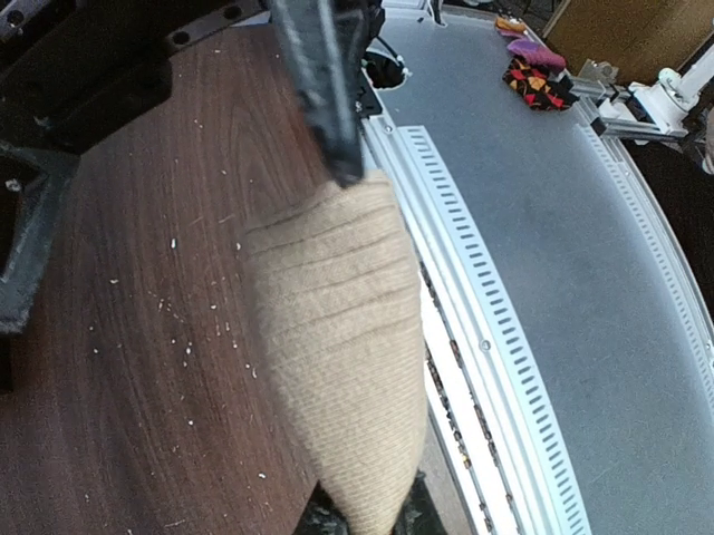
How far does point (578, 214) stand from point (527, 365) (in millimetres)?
245

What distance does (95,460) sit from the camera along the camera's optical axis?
9.27 inches

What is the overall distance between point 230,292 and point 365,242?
10.70 inches

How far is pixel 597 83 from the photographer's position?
62.9 centimetres

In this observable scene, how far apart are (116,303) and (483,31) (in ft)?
2.496

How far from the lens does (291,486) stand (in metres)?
0.272

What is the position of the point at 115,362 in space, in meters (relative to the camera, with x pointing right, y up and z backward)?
(-0.218, -0.073, -0.272)

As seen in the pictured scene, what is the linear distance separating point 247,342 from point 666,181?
2.802 feet

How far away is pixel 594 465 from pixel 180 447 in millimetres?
417

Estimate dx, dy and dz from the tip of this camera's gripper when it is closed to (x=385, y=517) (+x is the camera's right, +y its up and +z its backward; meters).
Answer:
(0.003, 0.006, 0.029)

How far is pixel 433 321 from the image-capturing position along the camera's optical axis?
355mm

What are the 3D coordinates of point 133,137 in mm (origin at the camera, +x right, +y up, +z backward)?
(-270, 164, -357)

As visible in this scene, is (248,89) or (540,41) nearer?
(248,89)

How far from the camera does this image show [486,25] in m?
0.631

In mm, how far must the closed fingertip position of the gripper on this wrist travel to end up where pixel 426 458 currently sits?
242

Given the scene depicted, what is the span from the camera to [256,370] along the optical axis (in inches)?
11.89

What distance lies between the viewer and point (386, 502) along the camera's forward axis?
6.6cm

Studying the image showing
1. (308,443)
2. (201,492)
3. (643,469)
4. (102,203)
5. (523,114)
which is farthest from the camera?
(523,114)

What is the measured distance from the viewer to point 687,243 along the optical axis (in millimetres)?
557

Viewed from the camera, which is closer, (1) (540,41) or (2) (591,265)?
(2) (591,265)

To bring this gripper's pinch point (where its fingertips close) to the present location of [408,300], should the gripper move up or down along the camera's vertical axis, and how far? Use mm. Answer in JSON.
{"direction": "up", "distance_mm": 48}

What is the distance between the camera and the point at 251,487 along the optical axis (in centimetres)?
26.4

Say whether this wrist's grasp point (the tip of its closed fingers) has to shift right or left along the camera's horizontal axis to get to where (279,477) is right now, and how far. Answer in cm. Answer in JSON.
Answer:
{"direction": "left", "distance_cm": 7.2}

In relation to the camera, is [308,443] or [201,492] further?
[201,492]

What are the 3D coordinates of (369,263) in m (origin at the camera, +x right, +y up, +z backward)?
(0.001, 0.003, -0.078)

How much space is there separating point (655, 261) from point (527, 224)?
0.891ft

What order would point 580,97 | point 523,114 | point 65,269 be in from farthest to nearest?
point 580,97 > point 523,114 > point 65,269
